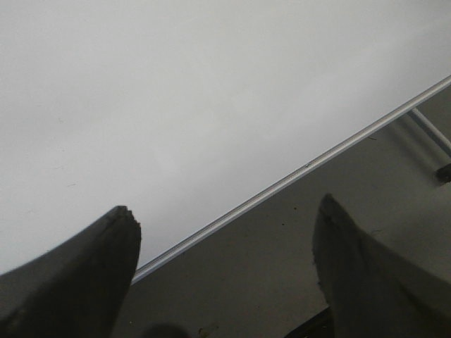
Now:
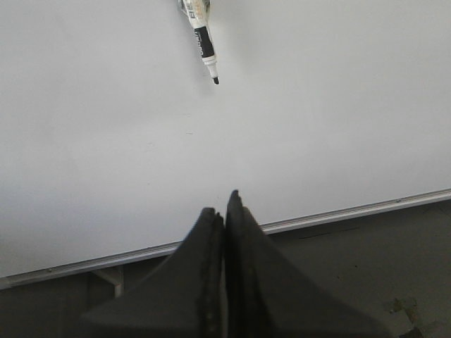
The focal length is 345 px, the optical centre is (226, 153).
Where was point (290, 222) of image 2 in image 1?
[214, 223]
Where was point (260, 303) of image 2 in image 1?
on the gripper
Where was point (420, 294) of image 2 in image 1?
[352, 214]
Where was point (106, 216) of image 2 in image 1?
hidden
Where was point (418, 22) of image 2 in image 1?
out of view
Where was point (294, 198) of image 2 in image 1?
[210, 201]
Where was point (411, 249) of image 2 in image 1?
[335, 177]
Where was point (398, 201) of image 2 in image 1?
[305, 166]
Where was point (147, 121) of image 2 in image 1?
[14, 191]
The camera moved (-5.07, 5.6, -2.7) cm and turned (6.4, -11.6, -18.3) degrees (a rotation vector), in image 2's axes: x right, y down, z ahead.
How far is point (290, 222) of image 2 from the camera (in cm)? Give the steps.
In image 1: (214, 223)
Lens distortion: small
Without the rotation = (214, 223) rotated by (-6.4, 11.6, 18.3) degrees = (255, 268)
Shift in y = 268 - 222 = 46 px
Pixels from centre = 268 - 153 = 115 px
Depth = (focal length * move down - pixels from centre * move ahead) / shift = (345 * 5.6 - 115 * (-2.7)) / 46 = (1932 - (-310.5)) / 46 = 2242.5 / 46 = 48.8 cm
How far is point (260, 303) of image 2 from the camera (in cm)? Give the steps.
In image 1: it moves with the camera, so can't triangulate
Estimated depth: about 6.7 cm
